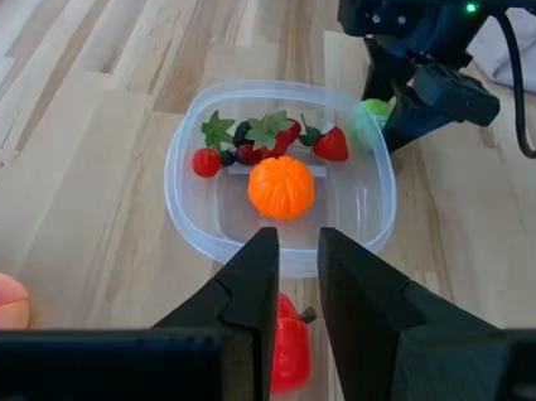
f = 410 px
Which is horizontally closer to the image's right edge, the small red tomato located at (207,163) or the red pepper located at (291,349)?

the red pepper

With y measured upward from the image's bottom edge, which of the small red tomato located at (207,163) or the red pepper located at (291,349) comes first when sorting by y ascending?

the red pepper

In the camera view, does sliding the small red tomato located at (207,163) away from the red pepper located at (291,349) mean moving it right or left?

left

